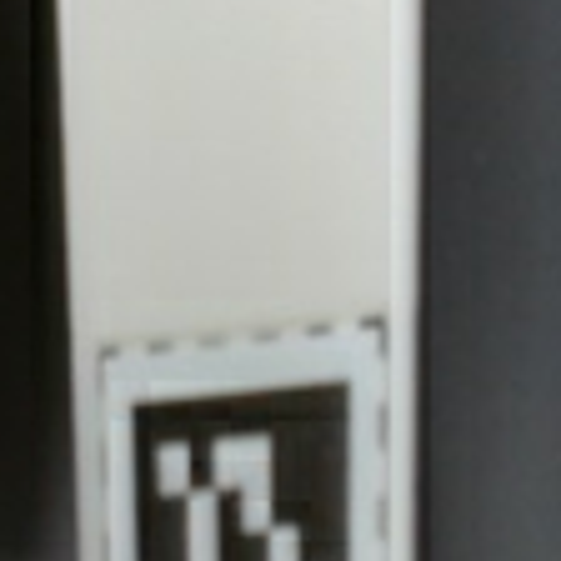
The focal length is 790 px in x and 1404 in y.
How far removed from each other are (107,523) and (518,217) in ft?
0.191

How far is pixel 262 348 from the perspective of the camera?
0.068 m

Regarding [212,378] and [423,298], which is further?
[423,298]

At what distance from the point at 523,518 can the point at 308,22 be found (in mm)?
56

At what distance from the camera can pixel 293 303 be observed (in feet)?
0.223

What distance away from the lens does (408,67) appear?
6.9cm

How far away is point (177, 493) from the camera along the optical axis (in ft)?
0.222

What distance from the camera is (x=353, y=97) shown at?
2.66 inches

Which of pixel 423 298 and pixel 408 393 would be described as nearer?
pixel 408 393

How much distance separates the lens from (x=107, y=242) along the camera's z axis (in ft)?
0.216

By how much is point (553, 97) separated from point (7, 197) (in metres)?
0.066

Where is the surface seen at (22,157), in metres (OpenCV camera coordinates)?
(-0.031, -0.008, 0.093)

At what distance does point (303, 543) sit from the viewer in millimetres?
70

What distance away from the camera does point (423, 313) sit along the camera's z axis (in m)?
0.101

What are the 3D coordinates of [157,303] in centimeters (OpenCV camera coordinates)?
(-1.0, 0.1, 6.6)

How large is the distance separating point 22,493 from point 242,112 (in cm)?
4.6

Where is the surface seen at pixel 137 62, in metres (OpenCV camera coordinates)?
(-0.012, -0.010, 0.065)

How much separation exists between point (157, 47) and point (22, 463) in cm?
4.3

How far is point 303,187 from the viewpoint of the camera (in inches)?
2.66

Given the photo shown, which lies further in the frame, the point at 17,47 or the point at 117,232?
the point at 17,47

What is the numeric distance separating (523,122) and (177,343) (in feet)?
0.173
